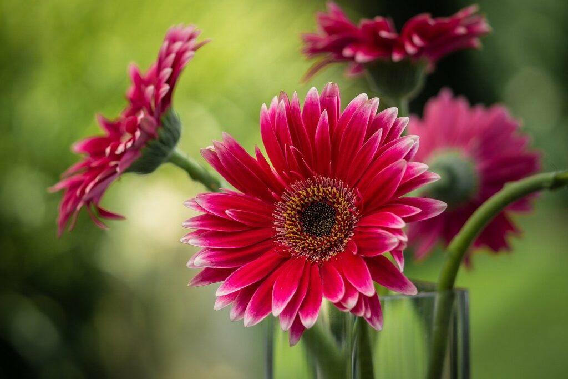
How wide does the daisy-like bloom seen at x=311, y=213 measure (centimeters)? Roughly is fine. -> 10 centimeters
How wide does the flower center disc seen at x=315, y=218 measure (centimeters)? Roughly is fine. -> 3 centimeters
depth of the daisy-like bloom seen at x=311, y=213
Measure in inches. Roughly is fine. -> 14 inches
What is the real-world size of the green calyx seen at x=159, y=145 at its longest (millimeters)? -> 28 millimeters
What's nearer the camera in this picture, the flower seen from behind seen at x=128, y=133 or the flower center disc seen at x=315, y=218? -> the flower center disc
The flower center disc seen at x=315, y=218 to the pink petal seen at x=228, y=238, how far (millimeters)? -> 34 millimeters
